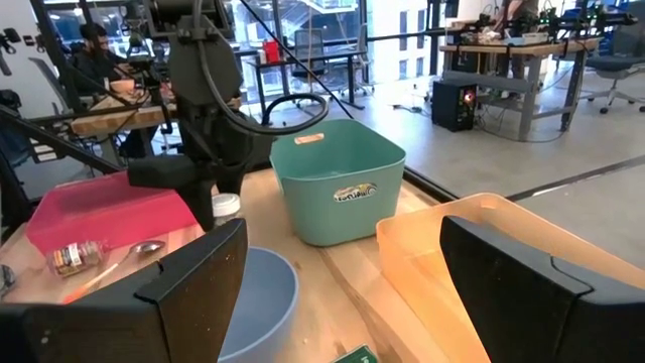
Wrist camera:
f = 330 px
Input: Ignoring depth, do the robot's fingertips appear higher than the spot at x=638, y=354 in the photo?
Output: Yes.
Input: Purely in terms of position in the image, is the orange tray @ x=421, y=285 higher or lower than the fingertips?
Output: In the image, the orange tray @ x=421, y=285 appears lower than the fingertips.
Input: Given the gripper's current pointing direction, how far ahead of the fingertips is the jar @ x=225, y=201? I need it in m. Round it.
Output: Close to 0.27 m.
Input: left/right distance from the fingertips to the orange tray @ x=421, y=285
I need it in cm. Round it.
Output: For the orange tray @ x=421, y=285: 9 cm right.
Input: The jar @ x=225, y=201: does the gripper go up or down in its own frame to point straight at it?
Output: It's down in the gripper's frame.
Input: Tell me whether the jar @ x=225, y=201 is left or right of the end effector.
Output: The answer is left.
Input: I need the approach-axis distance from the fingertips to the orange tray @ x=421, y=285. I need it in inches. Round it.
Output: Something like 7 in.
